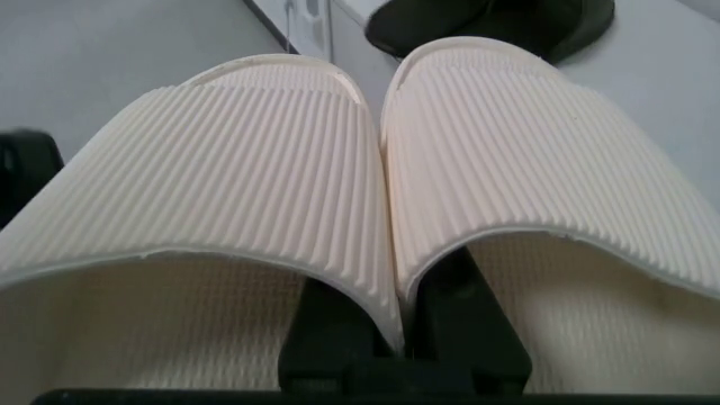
- What depth does the camera see point (x=172, y=79) at in m? Return JSON.
- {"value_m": 1.37}
